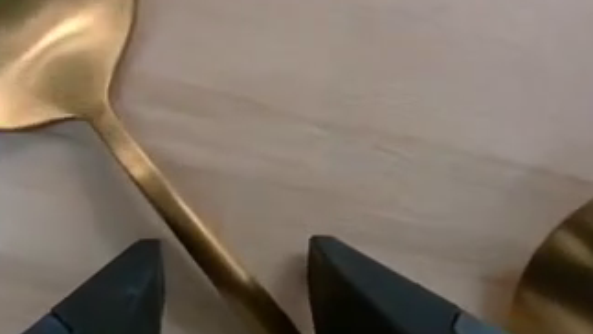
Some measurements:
range to pixel [590, 164] = 11 cm
pixel [548, 65] range from camera = 11 cm
pixel [79, 85] z distance from camera = 9 cm
pixel [436, 195] distance from lens = 10 cm
pixel [290, 178] range from camera = 10 cm
estimated 3D distance, pixel [17, 298] to pixel [46, 127] = 3 cm
